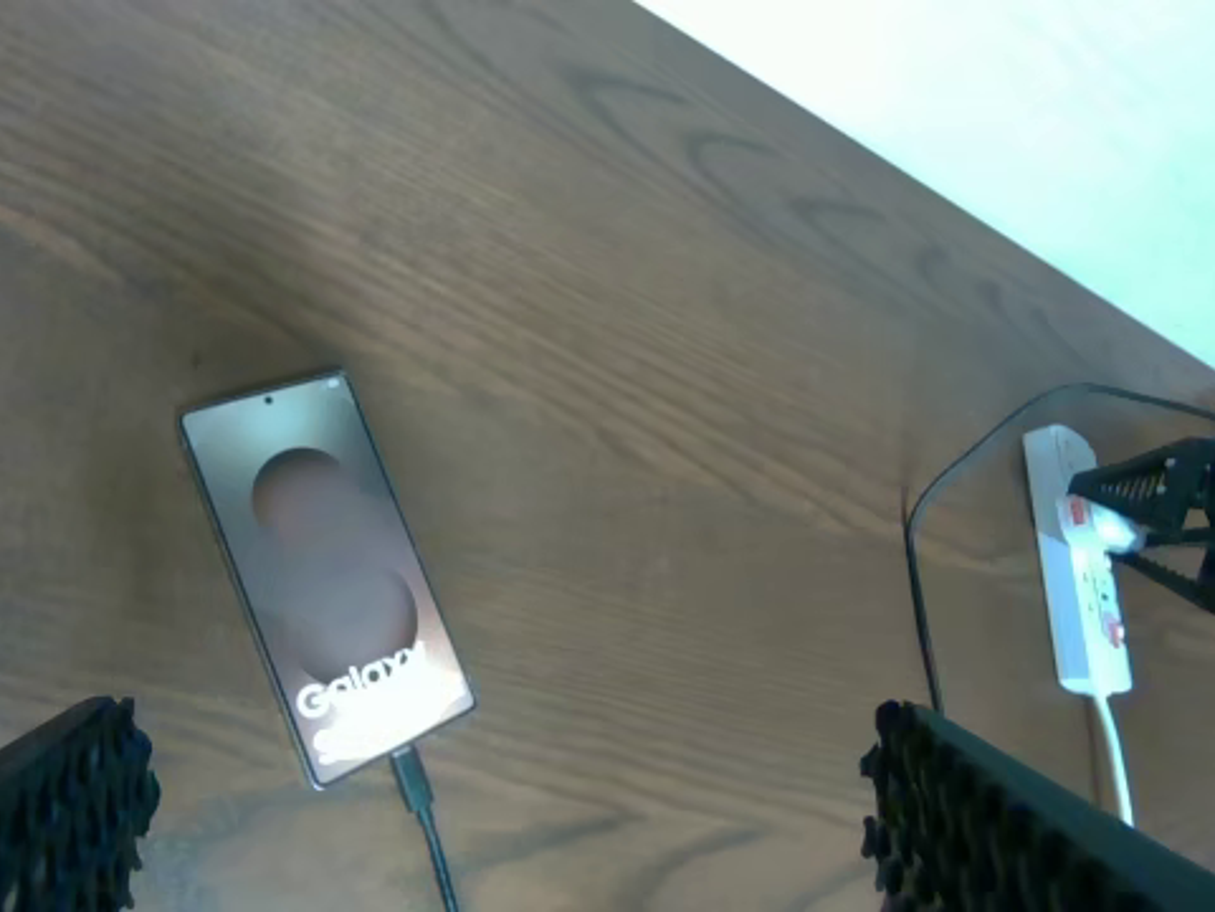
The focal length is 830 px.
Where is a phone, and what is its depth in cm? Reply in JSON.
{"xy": [327, 571], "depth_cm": 34.4}
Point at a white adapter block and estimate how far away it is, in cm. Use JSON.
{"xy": [1082, 591], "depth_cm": 59.9}
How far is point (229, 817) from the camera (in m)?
0.31
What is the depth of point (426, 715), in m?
0.35
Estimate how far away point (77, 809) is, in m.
0.09
